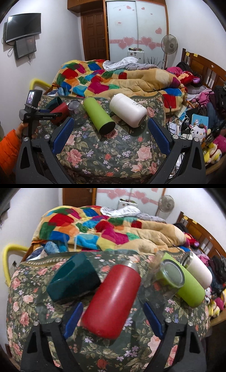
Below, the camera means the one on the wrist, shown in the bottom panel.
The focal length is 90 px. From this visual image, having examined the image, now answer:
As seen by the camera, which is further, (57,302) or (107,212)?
(107,212)

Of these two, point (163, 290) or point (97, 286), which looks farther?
point (97, 286)

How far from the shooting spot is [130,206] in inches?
27.67

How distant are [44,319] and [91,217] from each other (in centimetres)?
76.2

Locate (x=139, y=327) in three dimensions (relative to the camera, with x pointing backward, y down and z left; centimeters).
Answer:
(-14.3, 9.1, -5.0)

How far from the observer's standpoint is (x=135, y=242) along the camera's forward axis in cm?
40.5

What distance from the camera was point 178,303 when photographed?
17.6 cm

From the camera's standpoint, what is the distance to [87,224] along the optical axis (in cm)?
52.2

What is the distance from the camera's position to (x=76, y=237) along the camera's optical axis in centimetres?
36.9

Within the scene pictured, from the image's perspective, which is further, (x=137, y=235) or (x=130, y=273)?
(x=137, y=235)

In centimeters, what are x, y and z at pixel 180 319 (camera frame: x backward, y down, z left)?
(-15.4, 10.1, -16.9)

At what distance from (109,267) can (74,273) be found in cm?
10.6

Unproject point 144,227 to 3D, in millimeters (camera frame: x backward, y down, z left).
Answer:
(-540, -390, -231)

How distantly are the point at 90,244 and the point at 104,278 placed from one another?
0.898 ft

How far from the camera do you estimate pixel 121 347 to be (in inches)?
4.72

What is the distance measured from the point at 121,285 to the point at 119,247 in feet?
1.006

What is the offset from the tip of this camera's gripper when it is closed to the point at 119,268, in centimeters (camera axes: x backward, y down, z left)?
(-0.3, -5.0, -0.9)

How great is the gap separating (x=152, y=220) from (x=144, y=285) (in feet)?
2.210

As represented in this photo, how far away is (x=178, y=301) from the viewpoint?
17.9cm

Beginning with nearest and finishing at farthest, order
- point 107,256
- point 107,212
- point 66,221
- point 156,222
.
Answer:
point 107,256
point 66,221
point 156,222
point 107,212

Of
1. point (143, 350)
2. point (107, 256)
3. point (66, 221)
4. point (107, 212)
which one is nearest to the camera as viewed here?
point (143, 350)

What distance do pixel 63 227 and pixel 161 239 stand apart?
0.617 m

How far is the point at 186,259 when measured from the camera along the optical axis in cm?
19.8

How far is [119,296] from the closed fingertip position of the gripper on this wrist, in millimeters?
25

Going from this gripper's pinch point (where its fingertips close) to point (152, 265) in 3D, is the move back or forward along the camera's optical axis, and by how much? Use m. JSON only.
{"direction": "forward", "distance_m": 0.049}

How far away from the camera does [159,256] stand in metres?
0.172

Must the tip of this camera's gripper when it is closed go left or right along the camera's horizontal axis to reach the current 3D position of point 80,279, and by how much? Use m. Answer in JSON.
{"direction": "left", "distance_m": 0.047}
